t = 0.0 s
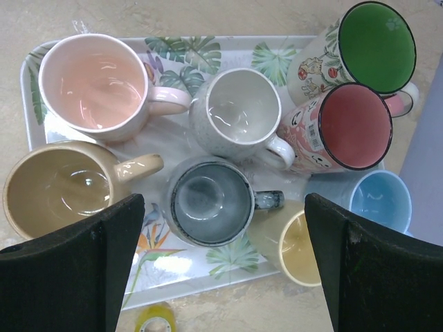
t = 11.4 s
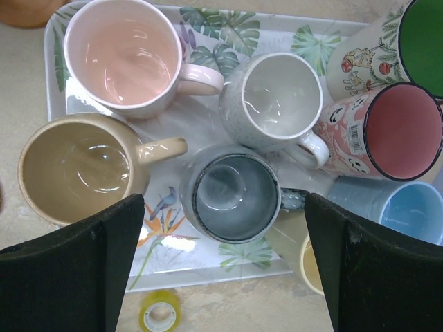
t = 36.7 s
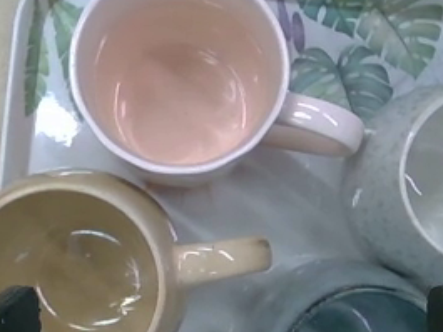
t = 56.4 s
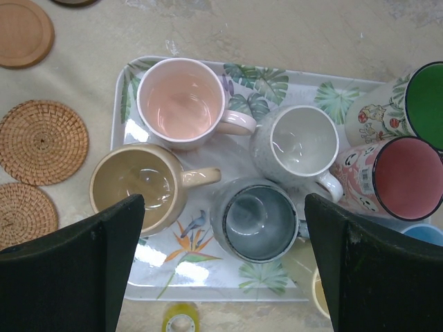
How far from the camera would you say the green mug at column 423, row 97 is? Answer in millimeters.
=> Around 340 millimetres
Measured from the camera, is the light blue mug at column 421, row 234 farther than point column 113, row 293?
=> Yes
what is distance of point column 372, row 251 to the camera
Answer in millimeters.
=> Around 82 millimetres
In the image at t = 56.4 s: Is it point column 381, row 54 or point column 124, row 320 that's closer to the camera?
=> Point column 124, row 320
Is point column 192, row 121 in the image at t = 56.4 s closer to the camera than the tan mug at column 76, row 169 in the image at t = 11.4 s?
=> No
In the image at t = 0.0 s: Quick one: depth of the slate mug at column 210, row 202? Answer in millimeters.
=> Around 331 millimetres
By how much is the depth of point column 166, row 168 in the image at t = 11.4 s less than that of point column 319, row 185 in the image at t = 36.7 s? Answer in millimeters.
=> 48 millimetres
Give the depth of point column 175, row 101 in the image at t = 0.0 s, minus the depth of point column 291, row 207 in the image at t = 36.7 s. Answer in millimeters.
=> -96 millimetres
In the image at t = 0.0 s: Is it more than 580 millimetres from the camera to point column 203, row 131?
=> No
